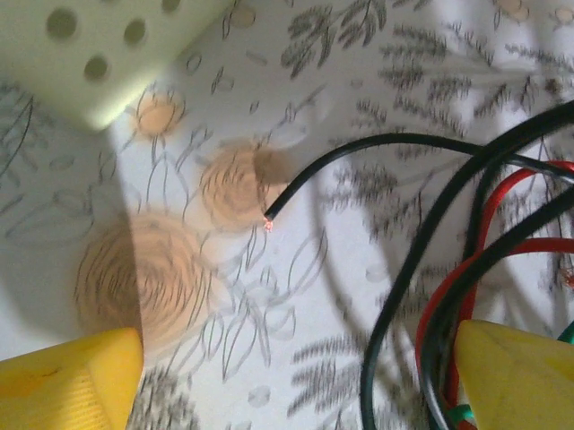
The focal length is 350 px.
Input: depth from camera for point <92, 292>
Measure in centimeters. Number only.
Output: 10.1
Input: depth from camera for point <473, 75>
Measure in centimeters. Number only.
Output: 12.1
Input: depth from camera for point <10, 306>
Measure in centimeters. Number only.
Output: 9.9
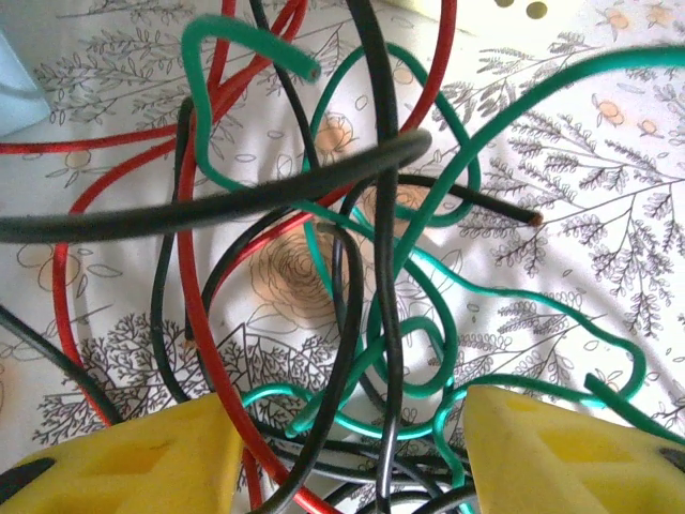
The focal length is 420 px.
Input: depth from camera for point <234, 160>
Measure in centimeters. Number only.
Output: 15.3
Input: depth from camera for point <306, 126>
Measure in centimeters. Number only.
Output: 15.8
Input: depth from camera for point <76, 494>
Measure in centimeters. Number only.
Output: 5.9
